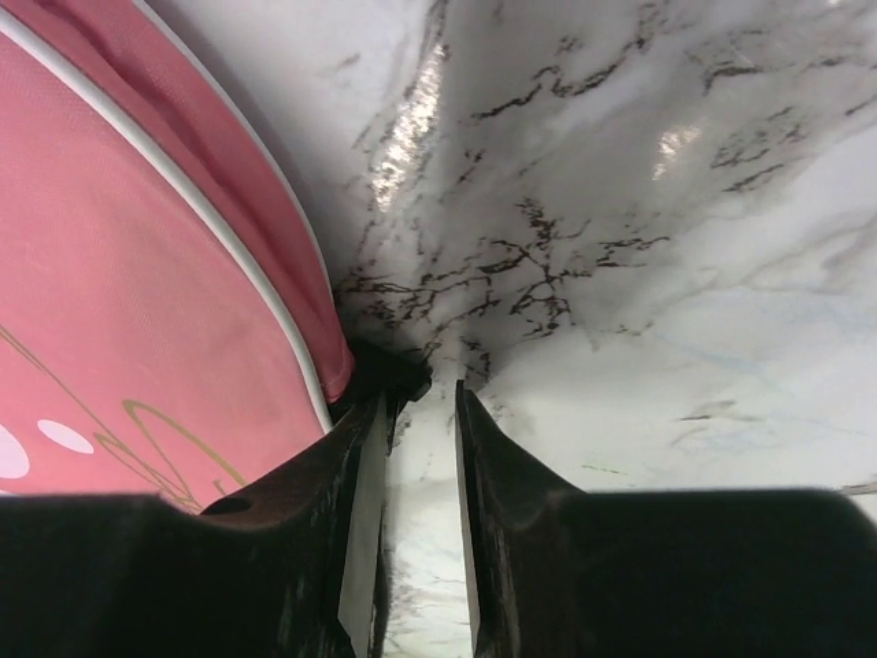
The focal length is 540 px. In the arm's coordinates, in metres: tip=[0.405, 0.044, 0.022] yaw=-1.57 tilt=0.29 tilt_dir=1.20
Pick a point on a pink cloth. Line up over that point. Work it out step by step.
Pink cloth: pixel (151, 373)
Spot straight below the gripper: (425, 389)
Offset right in the image: about -0.085 m
Offset up in the image: about -0.006 m, ignoring height (the point only appears above the landing spot because of the viewpoint)
Image right, in the arm's axes = (cos(yaw), sin(yaw)) = (cos(-1.57), sin(-1.57)) = (0.001, -1.000)
Image up, in the arm's axes = (-sin(yaw), cos(yaw)) = (1.000, 0.001)
Move = offset right * image right + offset up * image up = -0.085 * (0.001, -1.000) + (-0.006) * (1.000, 0.001) = (-0.006, 0.085) m
New position = tip + move = (0.405, 0.044) + (-0.006, 0.085) = (0.399, 0.129) m
Length of the move = sqrt((-0.006)^2 + 0.085^2) = 0.085 m
Lined up before the move (within 0.02 m)? 0.085 >= 0.02, so no
